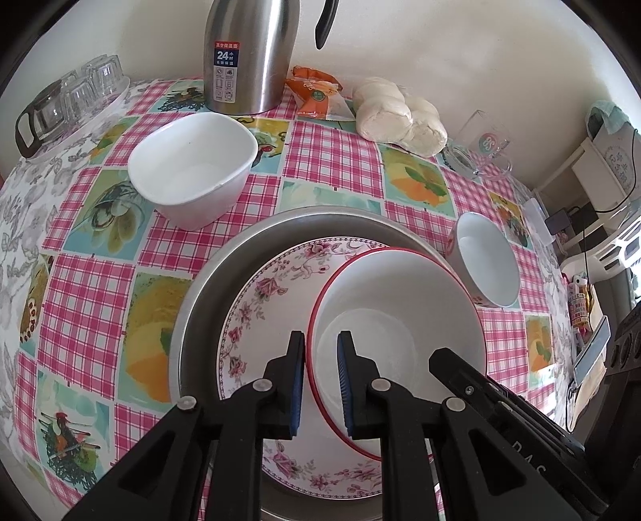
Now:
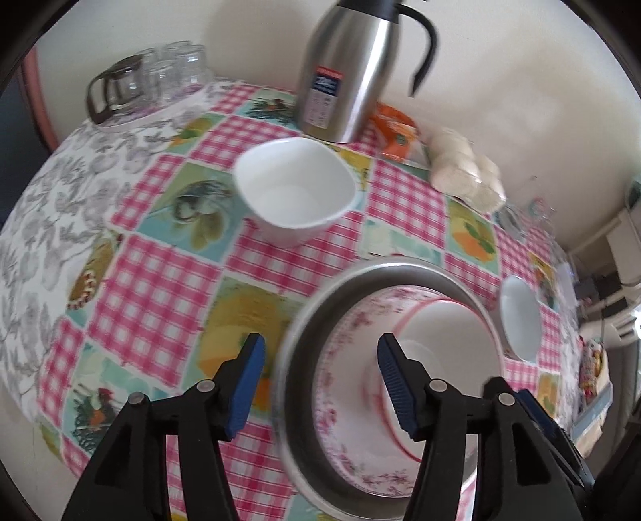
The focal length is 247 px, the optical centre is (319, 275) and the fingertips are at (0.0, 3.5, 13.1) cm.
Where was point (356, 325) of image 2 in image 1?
[264, 296]
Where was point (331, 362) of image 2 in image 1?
[236, 344]
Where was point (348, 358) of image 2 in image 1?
[260, 338]
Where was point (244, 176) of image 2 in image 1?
[139, 166]
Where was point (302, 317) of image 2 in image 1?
[192, 295]
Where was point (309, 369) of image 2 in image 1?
[213, 356]
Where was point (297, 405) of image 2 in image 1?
[201, 399]
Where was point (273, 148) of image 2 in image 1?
[170, 131]
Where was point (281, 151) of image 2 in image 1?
[179, 132]
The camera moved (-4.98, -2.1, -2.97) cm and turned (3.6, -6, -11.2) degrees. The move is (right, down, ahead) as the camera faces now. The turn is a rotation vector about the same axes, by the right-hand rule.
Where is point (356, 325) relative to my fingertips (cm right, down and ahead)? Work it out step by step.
In image 1: (264, 296)
Lens distortion: small
With the camera's turn undone = (264, 296) rotated by (-3.6, 6, 11.2) degrees = (286, 303)
Shift in x = 286 - 356 = -70 px
Pixels from centre = 286 - 319 = -33 px
Depth = (focal length * move right - pixels from centre * move ahead) / shift = (247 * (-4.98) - (-33) * (-2.97)) / (-70) = (-1230.06 - 98.01) / (-70) = -1328.07 / (-70) = 19.0 cm
Right of the camera = (x - centre x) * depth / focal length = (356 - 319) * 19.0 / 247 = 2.8 cm
Down from the camera = (y - centre y) * depth / focal length = (325 - 275) * 19.0 / 247 = 3.8 cm
From the fingertips = (right, down, depth) - fingertips = (2.8, 3.8, 19.0) - (0.0, 3.5, 13.1) = (2.8, 0.3, 5.9) cm
Would the fingertips close on that exact spot? no
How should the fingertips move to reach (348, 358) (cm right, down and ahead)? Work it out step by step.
In image 1: (260, 338)
Lens distortion: small
With the camera's turn undone = (260, 338) rotated by (-3.6, 6, 11.2) degrees = (273, 343)
Shift in x = 273 - 348 = -75 px
Pixels from centre = 273 - 319 = -46 px
Depth = (focal length * move right - pixels from centre * move ahead) / shift = (247 * (-4.98) - (-46) * (-2.97)) / (-75) = (-1230.06 - 136.62) / (-75) = -1366.68 / (-75) = 18.2 cm
Right of the camera ~ 2.3 cm
Down from the camera ~ 6.4 cm
From the fingertips = (right, down, depth) - fingertips = (2.3, 6.4, 18.2) - (0.0, 3.5, 13.1) = (2.3, 2.9, 5.1) cm
Would the fingertips close on that exact spot? no
